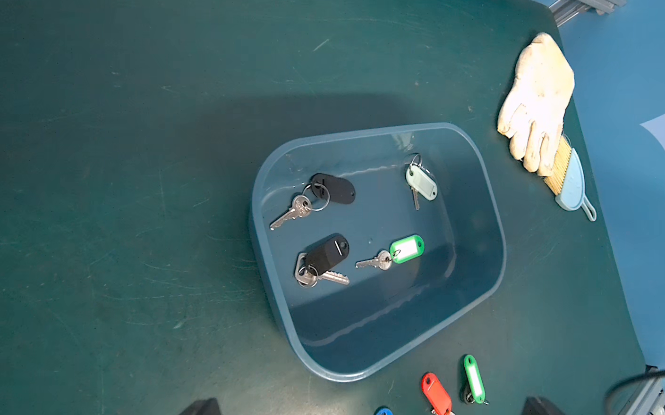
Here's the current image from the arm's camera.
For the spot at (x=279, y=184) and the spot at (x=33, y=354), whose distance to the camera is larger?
the spot at (x=279, y=184)
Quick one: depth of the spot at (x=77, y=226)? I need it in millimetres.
around 223 millimeters
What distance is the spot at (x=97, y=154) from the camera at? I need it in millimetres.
around 234 millimeters
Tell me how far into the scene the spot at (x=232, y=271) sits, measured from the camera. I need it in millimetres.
around 256 millimeters
